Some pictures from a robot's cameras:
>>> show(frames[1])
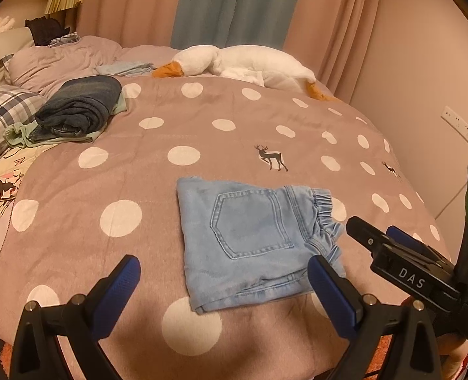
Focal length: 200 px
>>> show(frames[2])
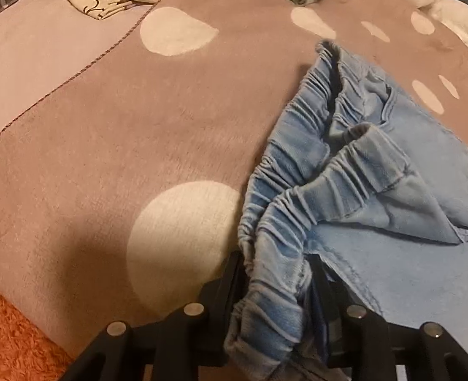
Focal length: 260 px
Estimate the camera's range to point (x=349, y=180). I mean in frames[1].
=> 18.6 inches
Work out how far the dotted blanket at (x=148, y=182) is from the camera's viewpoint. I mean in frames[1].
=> 12.5 inches
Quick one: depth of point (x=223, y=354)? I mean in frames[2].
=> 2.5 inches
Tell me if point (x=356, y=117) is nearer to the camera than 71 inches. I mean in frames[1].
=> yes
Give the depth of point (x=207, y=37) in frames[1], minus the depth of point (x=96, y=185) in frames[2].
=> 35.9 inches
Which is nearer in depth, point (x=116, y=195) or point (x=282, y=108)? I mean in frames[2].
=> point (x=116, y=195)
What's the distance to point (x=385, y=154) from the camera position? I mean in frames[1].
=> 27.6 inches
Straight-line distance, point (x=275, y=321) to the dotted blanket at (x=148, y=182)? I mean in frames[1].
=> 11.2 inches
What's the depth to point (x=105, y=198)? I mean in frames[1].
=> 10.7 inches
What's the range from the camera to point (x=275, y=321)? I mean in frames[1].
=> 7.7 inches
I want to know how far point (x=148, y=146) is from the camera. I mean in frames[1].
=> 15.4 inches
